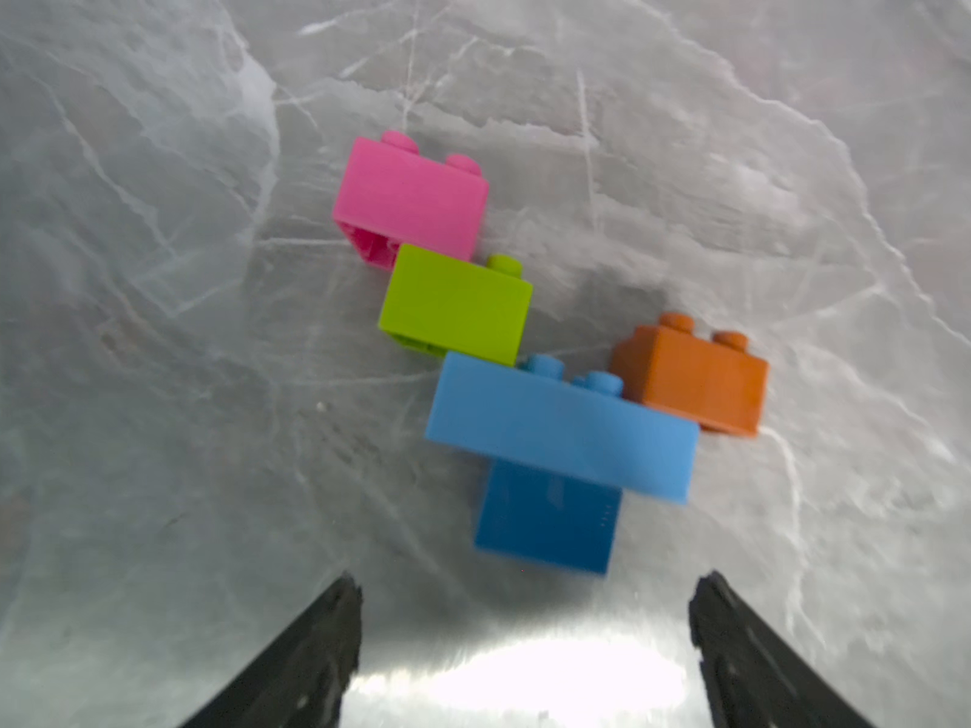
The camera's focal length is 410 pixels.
Q: How far must the end effector travel sideways and vertically to aim directly at the single orange studded brick at (694, 378) (centimetres)? Digits only. Count right and down as positive.
A: (4.0, -4.0)
Q: How much further along its pointing direction must the tool tip go to reach the level of the longer light-blue studded brick at (562, 425) (centimetres)? Digits only.
A: 1.4
Q: What side-to-side motion aligns the claw with the longer light-blue studded brick at (562, 425) (centimetres)? Digits only. Use signs: + is right.
A: 0.6
Q: Along the approach vector, what's the offset from the TCP to the single orange studded brick at (694, 378) (centimetres)? Digits only.
A: 2.7
